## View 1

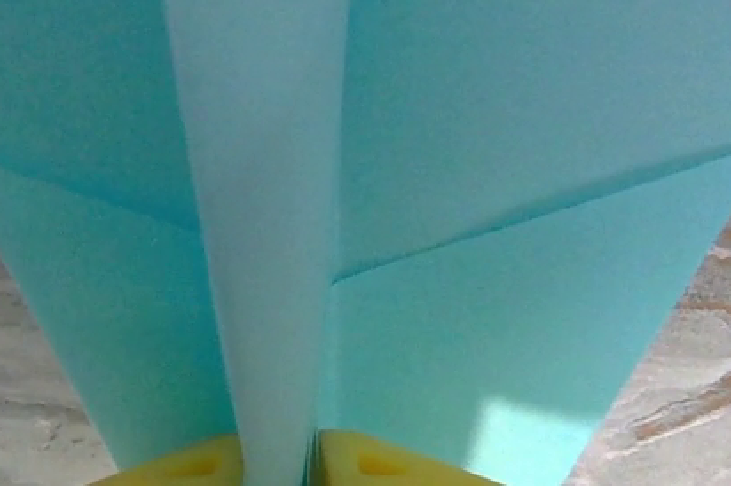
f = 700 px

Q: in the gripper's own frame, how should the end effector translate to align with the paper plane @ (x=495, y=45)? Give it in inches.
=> right by 1.1, up by 2.1
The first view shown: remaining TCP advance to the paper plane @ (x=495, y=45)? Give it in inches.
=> 0.8
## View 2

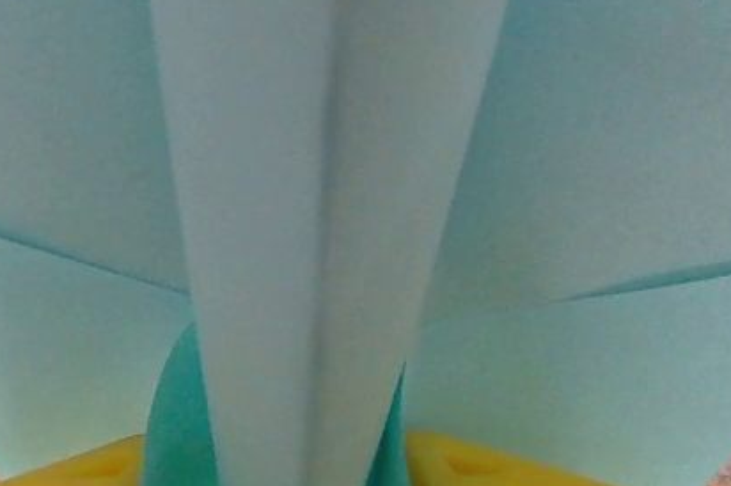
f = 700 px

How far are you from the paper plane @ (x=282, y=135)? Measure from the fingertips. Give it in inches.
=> 1.9
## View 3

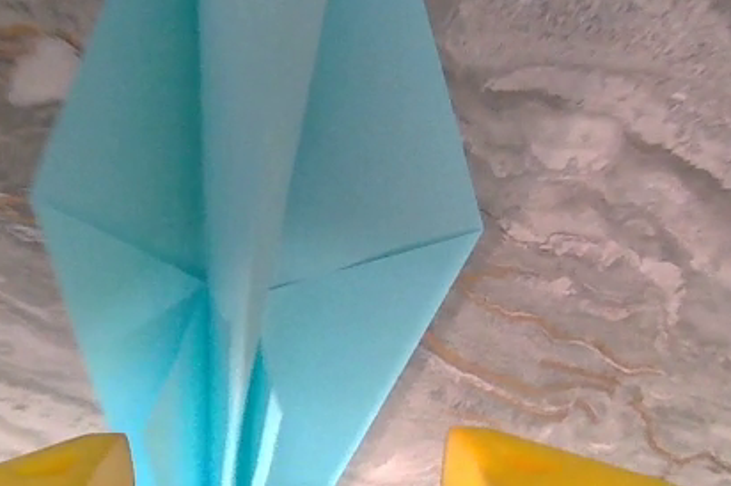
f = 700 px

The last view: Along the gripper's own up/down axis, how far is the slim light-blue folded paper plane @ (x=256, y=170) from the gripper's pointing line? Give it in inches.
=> up by 0.6
